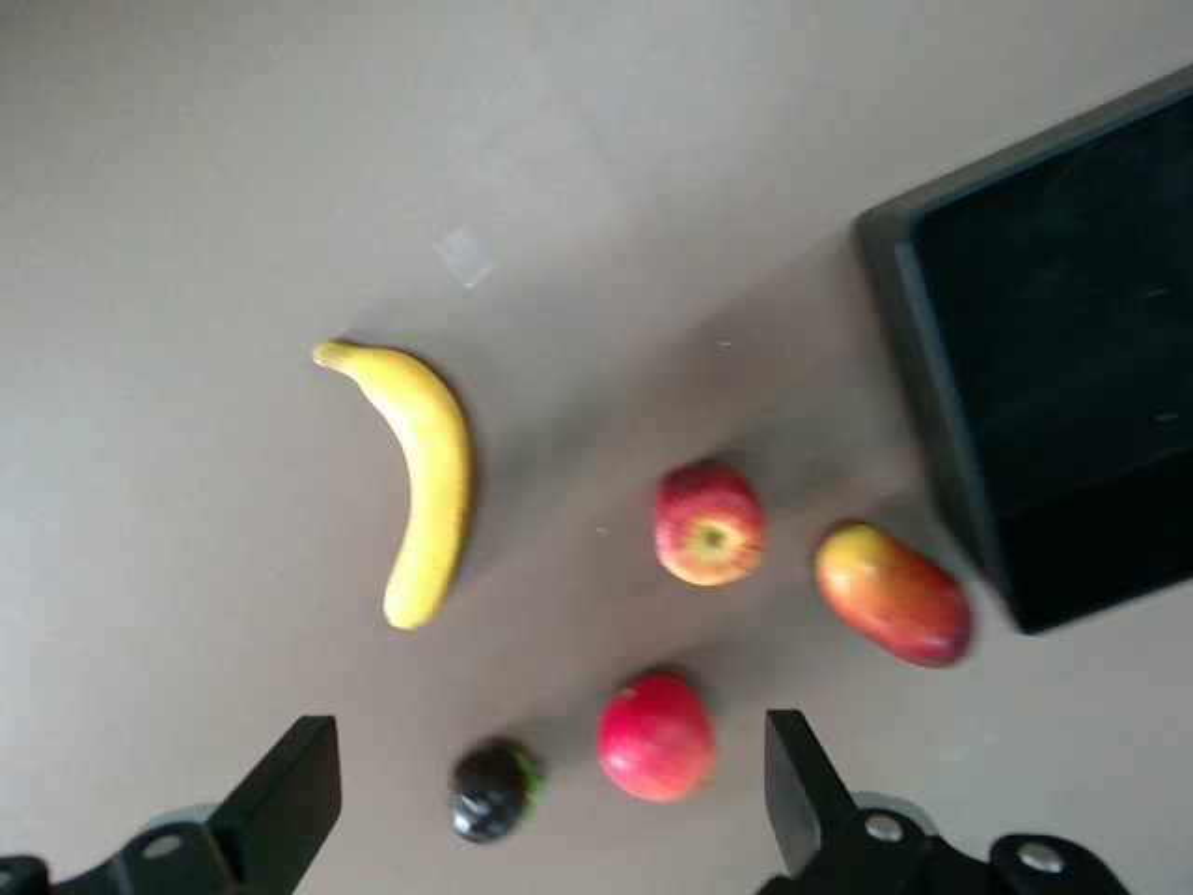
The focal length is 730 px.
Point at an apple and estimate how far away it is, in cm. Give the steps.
Pixel: (709, 526)
Opposite edges: (709, 459), (709, 586)
Size in the image = 586 - 459 = 127 px
Physical size: about 7.5 cm
Depth = focal length * physical size / size in the image = 730 * 7.5 / 127 = 43.1 cm
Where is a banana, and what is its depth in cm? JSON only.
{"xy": [424, 481], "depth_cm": 42.9}
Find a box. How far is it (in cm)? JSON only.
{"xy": [1063, 409], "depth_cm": 44.6}
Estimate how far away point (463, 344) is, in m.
0.430
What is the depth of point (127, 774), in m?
0.545
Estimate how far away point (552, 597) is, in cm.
49.2
